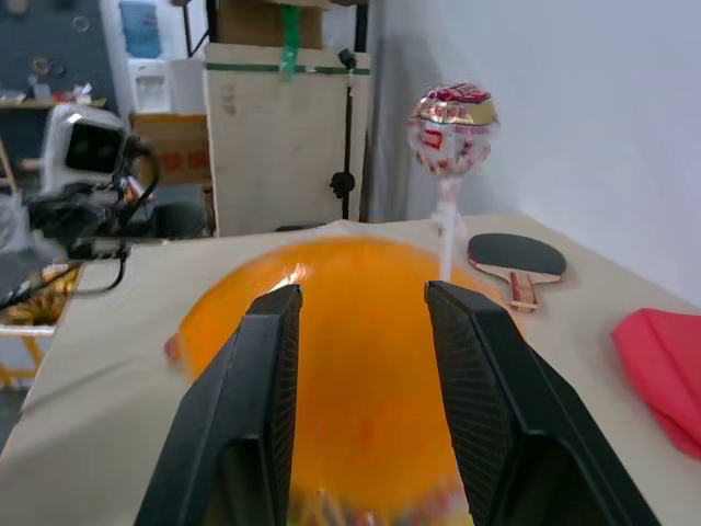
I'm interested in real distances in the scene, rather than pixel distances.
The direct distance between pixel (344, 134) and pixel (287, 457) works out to 107 centimetres.
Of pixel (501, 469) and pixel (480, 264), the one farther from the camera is pixel (480, 264).
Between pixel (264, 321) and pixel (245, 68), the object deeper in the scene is pixel (245, 68).
